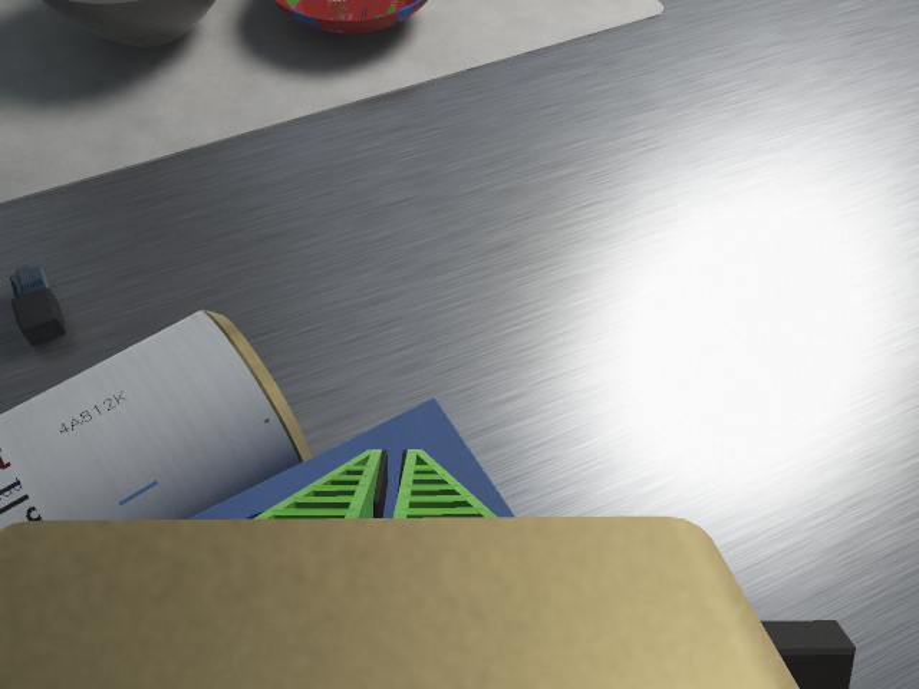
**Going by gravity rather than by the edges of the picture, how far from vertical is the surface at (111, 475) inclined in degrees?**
60

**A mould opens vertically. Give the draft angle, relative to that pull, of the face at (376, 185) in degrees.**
90

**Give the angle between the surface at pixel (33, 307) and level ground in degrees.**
1

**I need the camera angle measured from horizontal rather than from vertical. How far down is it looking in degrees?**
54

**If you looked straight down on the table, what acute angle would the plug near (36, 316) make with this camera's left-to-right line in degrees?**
62

